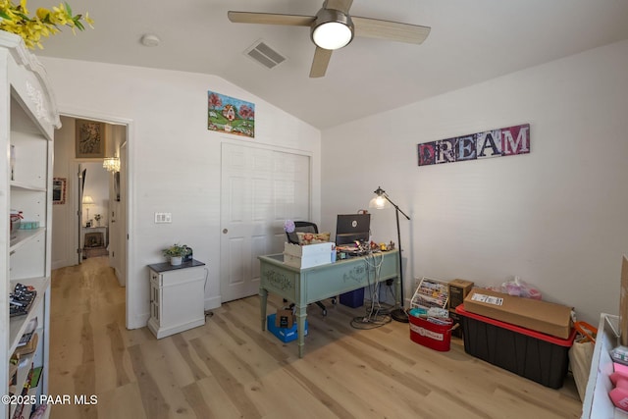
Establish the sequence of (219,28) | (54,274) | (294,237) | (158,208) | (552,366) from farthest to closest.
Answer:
(54,274) > (294,237) > (158,208) > (219,28) > (552,366)

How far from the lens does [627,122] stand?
6.21 feet

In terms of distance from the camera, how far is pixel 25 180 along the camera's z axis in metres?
1.46

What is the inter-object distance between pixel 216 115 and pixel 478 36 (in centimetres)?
272

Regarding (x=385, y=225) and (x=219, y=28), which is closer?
(x=219, y=28)

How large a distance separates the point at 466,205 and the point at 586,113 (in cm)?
110

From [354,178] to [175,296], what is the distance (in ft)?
8.49

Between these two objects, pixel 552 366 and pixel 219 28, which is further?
pixel 219 28

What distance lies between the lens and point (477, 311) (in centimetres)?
218

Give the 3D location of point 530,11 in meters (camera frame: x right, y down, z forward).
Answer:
(1.44, -1.32, 1.78)

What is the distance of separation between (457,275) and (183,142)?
3299mm

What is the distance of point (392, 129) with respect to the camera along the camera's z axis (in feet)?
10.8

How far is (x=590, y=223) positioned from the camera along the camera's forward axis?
2041mm

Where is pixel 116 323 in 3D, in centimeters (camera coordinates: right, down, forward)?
(-209, 120, 282)

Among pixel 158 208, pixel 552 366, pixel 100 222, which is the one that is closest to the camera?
pixel 552 366

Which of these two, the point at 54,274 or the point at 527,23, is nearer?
the point at 527,23

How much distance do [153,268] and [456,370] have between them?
2843 mm

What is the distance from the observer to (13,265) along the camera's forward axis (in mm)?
1476

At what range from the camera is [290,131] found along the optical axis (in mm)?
3924

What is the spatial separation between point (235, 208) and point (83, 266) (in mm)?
4051

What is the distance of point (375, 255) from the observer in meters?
2.78

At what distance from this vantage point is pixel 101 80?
2564 mm

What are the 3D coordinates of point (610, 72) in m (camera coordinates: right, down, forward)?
(2.17, -1.00, 1.95)
